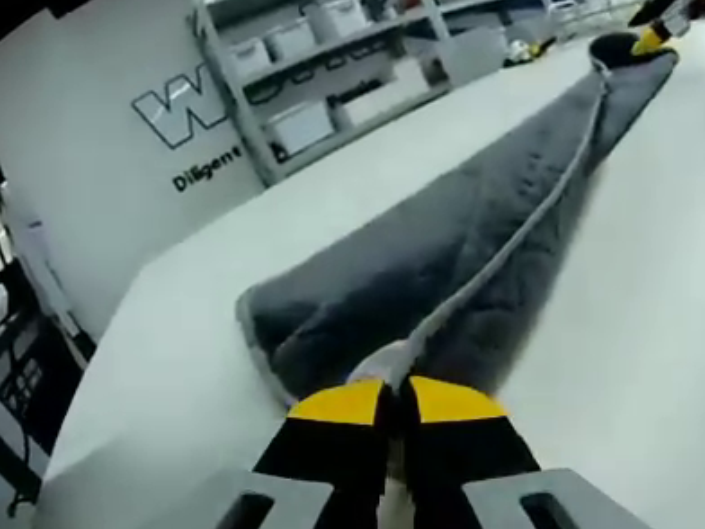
What depth would a depth sensor at the camera report for the spot at x=148, y=224?
A. 4.46 m
B. 2.35 m
B. 2.35 m

What depth would a depth sensor at the camera report for the spot at x=660, y=382?
A. 0.20 m
B. 0.09 m
B. 0.09 m

What depth would a depth sensor at the camera report for the spot at x=619, y=409?
A. 0.05 m
B. 0.10 m
C. 0.18 m
B. 0.10 m

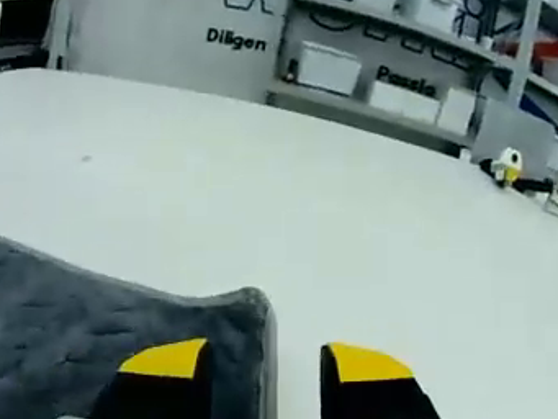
What depth would a depth sensor at the camera report for the spot at x=221, y=267?
A. 0.24 m
B. 0.13 m
A. 0.24 m

What depth would a depth sensor at the camera report for the spot at x=514, y=31?
A. 0.96 m
B. 2.01 m
B. 2.01 m

What depth would a depth sensor at the camera report for the spot at x=202, y=61?
A. 5.30 m
B. 3.56 m
C. 2.39 m
C. 2.39 m

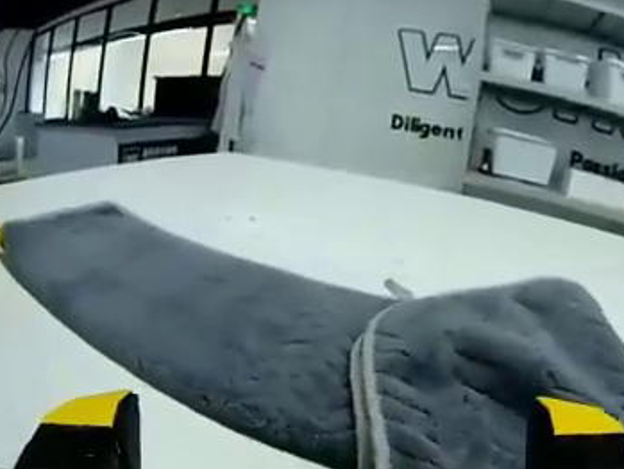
What depth would a depth sensor at the camera report for the spot at x=270, y=328?
A. 0.25 m
B. 0.12 m
A. 0.25 m

What depth would a depth sensor at the camera report for the spot at x=358, y=22?
A. 2.43 m
B. 5.17 m
A. 2.43 m

What depth would a depth sensor at the camera report for the spot at x=252, y=289?
A. 0.61 m
B. 0.30 m
B. 0.30 m

